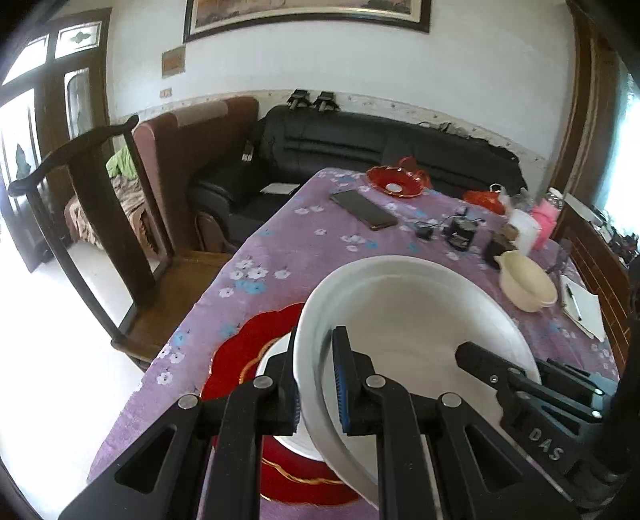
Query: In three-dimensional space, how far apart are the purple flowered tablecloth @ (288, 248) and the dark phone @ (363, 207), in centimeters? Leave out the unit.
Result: 22.8
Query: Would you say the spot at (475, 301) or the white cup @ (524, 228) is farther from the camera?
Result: white cup @ (524, 228)
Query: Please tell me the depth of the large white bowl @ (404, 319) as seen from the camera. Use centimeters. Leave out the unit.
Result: 15.0
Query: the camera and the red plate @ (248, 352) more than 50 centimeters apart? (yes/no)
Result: no
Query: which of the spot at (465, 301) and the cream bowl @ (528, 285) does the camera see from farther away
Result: cream bowl @ (528, 285)
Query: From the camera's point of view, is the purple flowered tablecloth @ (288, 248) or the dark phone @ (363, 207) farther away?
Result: dark phone
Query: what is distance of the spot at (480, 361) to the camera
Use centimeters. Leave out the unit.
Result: 10.8
